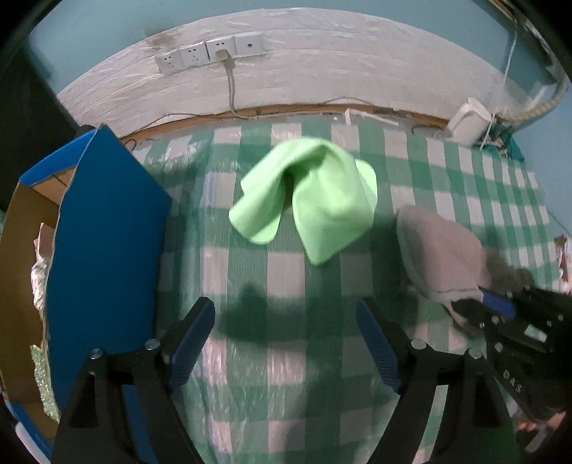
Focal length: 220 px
From the camera, how far is the spot at (443, 311), in centimeters?
Answer: 16.5
What's the depth to the spot at (192, 276), in centimeters?
Answer: 16.1
I need to know: is the open blue cardboard box near (104, 246) nearer the camera than the light green cloth near (315, 196) is? Yes or no?
Answer: yes
distance the light green cloth near (315, 196) and the open blue cardboard box near (104, 246)
I need it in centimeters.
Answer: 15.6
